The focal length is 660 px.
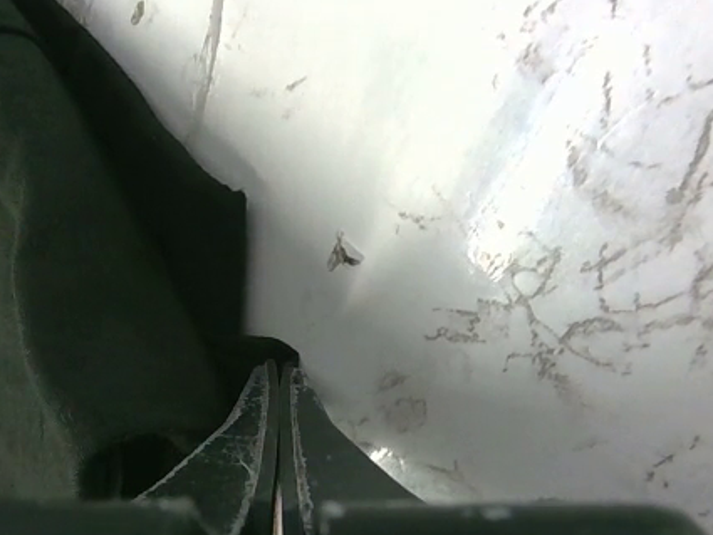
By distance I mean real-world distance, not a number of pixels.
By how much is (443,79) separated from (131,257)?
0.072 m

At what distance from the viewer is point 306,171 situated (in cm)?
13.6

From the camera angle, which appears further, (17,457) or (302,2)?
(17,457)

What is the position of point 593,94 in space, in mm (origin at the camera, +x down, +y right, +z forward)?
(-25, 34, 98)

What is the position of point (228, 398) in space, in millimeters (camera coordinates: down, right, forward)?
(28, -27, 137)

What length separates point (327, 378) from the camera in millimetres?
145

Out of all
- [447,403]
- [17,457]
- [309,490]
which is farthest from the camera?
[17,457]

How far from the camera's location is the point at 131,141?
15.8cm

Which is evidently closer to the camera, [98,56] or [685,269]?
[685,269]

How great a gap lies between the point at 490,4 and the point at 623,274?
4.6 centimetres

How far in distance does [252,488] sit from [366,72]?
0.077m

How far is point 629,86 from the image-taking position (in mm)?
95

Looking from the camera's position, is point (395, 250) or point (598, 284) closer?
point (598, 284)

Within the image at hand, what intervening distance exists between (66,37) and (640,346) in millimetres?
159

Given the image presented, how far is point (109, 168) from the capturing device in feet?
0.488

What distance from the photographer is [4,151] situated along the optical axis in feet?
0.460

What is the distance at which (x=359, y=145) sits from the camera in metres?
0.127

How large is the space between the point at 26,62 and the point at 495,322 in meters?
0.125

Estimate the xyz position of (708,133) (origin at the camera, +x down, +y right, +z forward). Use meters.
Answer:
(-0.017, 0.046, 0.090)

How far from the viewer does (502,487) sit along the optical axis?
4.80 inches

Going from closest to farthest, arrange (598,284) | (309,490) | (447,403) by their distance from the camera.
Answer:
(309,490)
(598,284)
(447,403)

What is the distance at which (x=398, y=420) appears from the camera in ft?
0.442

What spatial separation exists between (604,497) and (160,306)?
9.0cm
